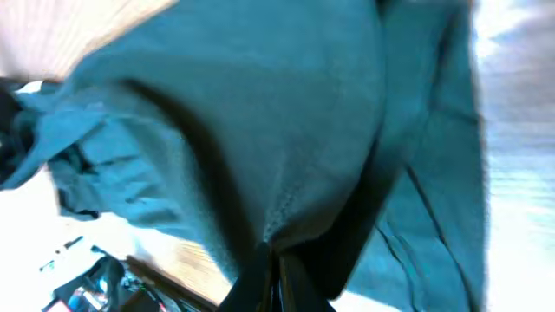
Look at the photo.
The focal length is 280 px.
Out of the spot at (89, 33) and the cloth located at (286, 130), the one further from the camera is the spot at (89, 33).
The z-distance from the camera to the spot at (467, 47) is 10.4 cm.
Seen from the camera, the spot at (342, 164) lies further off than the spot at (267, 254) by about 7.3 cm.
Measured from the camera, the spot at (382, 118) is 13.4 cm away.
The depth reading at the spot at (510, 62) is 9.9 cm.
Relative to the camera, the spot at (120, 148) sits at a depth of 32.3 cm.
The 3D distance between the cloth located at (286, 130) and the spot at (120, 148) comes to 23.9 cm.
